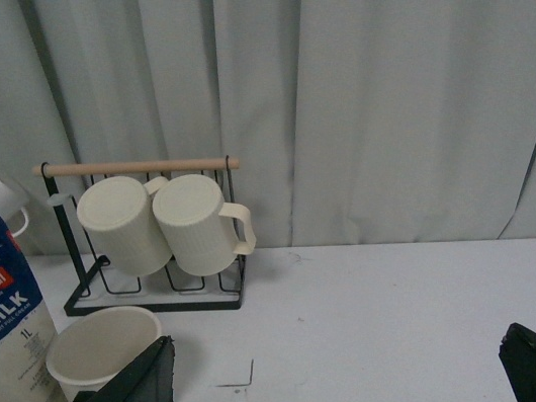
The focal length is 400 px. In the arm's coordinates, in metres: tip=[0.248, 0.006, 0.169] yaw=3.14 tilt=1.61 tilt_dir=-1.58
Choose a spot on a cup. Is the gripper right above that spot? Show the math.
Cup: pixel (91, 351)
Going straight down, the gripper lands: below the image
Offset right in the image ≈ -0.204 m
Offset up in the image ≈ 0.219 m
Image right, in the arm's axes = (cos(yaw), sin(yaw)) = (cos(3.14), sin(3.14)) = (-1.000, 0.002)
Image up, in the arm's axes = (-sin(yaw), cos(yaw)) = (-0.002, -1.000)
Move = offset right · image right + offset up · image up = -0.204 · (-1.000, 0.002) + 0.219 · (-0.002, -1.000) = (0.204, -0.219) m
New position = tip + move = (0.248, 0.006) + (0.204, -0.219) = (0.452, -0.213) m
Length of the move = √(0.204² + (-0.219)²) = 0.299 m
Lined up (within 0.02 m)? 0.299 ≥ 0.02, so no
